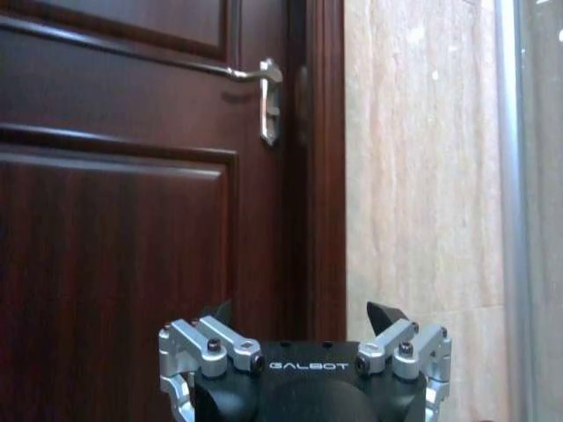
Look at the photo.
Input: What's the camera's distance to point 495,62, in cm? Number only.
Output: 79.8
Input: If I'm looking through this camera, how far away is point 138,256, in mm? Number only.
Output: 537
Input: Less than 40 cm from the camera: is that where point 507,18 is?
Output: no
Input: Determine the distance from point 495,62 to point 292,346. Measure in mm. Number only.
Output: 944
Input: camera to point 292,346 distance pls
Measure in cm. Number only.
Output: 13.7
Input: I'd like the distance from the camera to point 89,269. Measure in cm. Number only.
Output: 50.7
